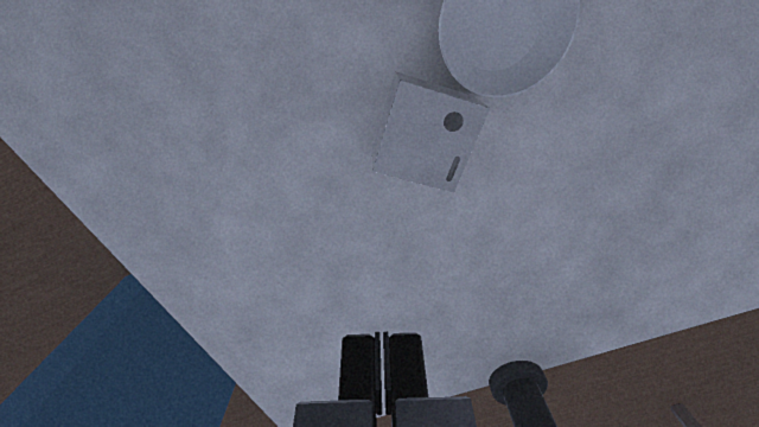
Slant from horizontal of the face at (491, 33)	0°
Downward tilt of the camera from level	62°
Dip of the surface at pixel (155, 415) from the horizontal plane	90°
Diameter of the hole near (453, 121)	1.8 cm
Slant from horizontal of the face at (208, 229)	0°
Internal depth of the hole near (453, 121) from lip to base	2.0 cm
